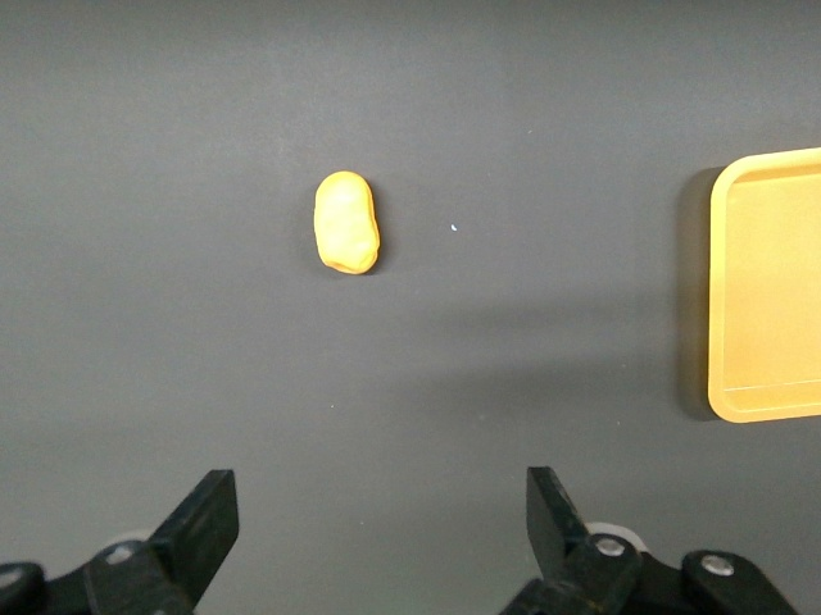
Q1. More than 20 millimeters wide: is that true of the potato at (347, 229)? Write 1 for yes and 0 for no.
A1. 1

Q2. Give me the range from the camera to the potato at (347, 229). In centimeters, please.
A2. 44.2 centimeters

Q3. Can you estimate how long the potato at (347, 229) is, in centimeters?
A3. 9.0 centimeters

